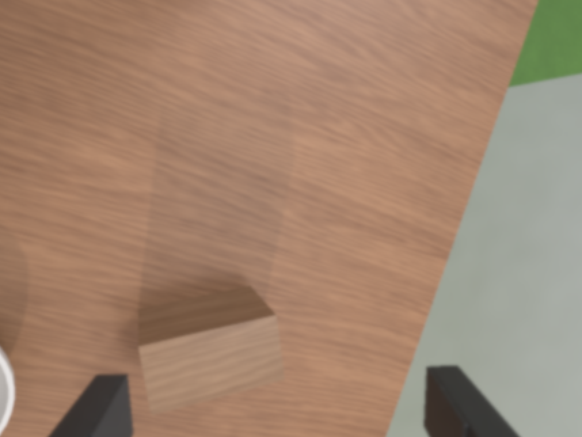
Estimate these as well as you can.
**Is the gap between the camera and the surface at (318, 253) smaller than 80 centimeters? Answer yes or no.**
Yes.

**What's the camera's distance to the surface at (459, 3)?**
Approximately 37.2 centimeters.

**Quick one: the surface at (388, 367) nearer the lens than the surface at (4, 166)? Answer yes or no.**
No.

